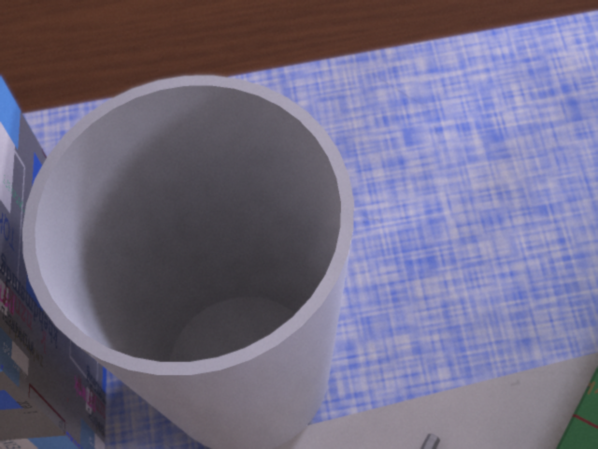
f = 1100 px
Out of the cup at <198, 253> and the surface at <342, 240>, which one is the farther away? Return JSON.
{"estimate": "cup at <198, 253>"}
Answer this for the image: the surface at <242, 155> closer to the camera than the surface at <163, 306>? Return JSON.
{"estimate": true}
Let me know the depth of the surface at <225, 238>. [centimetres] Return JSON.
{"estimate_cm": 33.1}
